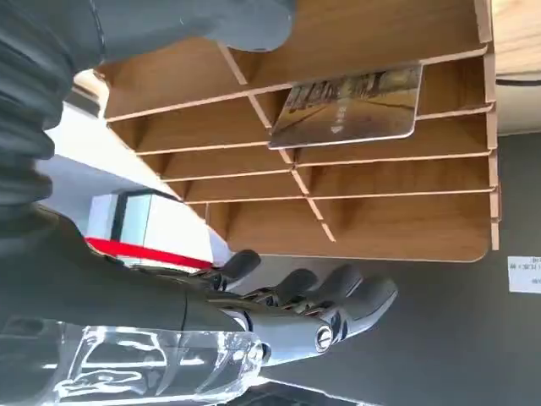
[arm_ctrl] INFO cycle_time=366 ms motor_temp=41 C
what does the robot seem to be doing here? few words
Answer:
Handling items in a wooden rack
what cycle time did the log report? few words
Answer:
366 ms
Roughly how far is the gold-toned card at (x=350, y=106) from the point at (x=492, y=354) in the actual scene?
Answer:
0.221 metres.
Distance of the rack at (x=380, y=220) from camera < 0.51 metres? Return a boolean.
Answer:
True
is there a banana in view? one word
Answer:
No
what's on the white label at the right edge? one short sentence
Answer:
It has small dark printed markings on it.
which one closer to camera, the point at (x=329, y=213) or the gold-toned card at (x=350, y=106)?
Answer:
The gold-toned card at (x=350, y=106).
